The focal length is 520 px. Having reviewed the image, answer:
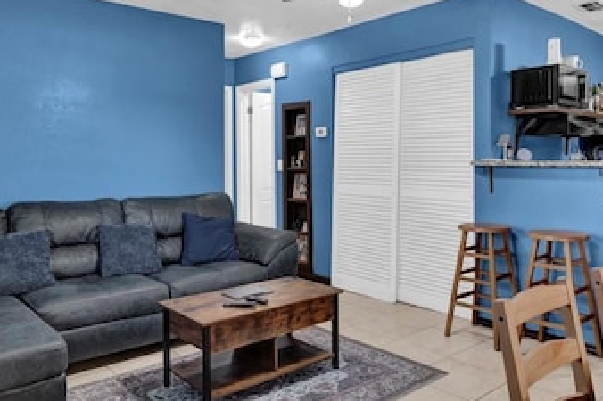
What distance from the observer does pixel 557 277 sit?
388 cm

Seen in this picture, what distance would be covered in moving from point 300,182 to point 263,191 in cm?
84

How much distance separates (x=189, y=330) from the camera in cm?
280

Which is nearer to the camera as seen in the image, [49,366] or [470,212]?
[49,366]

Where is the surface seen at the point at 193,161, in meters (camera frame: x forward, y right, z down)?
(4.87, -1.02, -0.38)

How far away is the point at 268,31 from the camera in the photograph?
17.2 feet

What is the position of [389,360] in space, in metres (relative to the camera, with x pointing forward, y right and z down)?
(3.45, 0.57, 1.03)

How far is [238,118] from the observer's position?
6.64 meters

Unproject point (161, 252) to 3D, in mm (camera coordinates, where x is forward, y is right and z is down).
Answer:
(4168, -1117, 401)

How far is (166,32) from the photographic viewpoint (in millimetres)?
4599

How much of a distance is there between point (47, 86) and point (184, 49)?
128 centimetres

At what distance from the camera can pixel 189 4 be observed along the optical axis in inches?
171

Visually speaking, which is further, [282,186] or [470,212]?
[282,186]

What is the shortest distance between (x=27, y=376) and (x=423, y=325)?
281cm

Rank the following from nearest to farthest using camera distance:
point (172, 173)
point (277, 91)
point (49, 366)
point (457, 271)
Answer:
point (49, 366) < point (457, 271) < point (172, 173) < point (277, 91)

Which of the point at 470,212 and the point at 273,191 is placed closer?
the point at 470,212

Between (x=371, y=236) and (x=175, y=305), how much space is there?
8.02 feet

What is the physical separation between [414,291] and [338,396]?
1.91 m

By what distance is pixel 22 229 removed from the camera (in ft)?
11.8

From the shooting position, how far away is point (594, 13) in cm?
478

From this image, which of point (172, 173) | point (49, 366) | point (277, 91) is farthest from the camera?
point (277, 91)

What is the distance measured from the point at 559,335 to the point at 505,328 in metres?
2.98

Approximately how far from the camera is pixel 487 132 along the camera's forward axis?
13.4ft
